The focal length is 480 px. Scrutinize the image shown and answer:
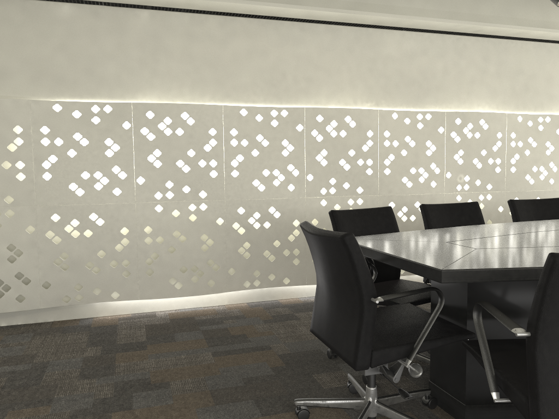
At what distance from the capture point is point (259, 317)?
3.17 metres

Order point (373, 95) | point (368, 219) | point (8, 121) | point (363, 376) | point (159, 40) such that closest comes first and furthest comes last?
point (363, 376), point (368, 219), point (8, 121), point (159, 40), point (373, 95)

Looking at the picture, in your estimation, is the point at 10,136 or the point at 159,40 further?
the point at 159,40

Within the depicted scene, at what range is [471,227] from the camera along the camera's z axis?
8.03ft

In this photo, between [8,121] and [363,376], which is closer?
[363,376]

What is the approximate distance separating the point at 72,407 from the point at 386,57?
3117 millimetres

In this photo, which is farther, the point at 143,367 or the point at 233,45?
the point at 233,45

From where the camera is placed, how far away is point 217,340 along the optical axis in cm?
274

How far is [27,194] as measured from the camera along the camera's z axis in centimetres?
300

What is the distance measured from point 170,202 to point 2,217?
1016mm

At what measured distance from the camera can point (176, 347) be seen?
2.64m

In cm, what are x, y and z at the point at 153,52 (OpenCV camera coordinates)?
(-83, -104, 321)

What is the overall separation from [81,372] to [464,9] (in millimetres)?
3759

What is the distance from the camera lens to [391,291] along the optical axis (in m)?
2.25

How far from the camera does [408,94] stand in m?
3.80

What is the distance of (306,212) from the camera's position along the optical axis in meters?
3.55

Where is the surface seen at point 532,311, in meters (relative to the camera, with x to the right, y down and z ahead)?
(0.62, 0.25, 1.18)

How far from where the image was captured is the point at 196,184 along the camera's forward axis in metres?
3.31

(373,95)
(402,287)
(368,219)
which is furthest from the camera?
(373,95)

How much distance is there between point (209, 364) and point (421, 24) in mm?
2806

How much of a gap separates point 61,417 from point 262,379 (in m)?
0.84

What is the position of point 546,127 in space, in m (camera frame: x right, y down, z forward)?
(2.29, -0.71, 4.16)

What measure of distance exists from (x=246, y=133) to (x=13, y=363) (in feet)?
6.41
